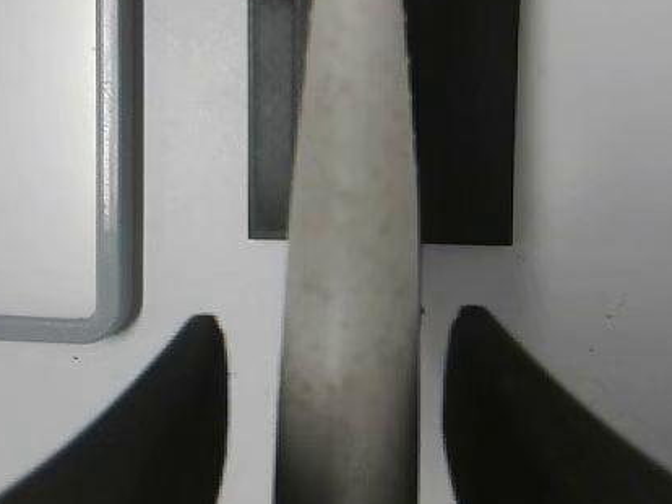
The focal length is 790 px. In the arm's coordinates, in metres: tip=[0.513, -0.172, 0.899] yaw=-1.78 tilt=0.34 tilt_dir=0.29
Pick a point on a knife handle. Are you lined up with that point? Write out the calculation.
Knife handle: at (351, 257)
Going straight down, the gripper lands at: (338, 376)
Error right in the image ≈ 0.005 m
Error up in the image ≈ 0.021 m
Image right, in the arm's axes = (cos(yaw), sin(yaw)) = (cos(-1.78), sin(-1.78)) = (-0.208, -0.978)
Image up, in the arm's axes = (-sin(yaw), cos(yaw)) = (0.978, -0.208)
Move = error right · image right + error up · image up = 0.005 · (-0.208, -0.978) + 0.021 · (0.978, -0.208) = (0.019, -0.009) m
Target = tip + move = (0.513, -0.172) + (0.019, -0.009) = (0.532, -0.181) m
Distance to move = √(0.019² + (-0.009)²) = 0.021 m
Lined up (within 0.02 m)? 0.021 ≥ 0.02, so no
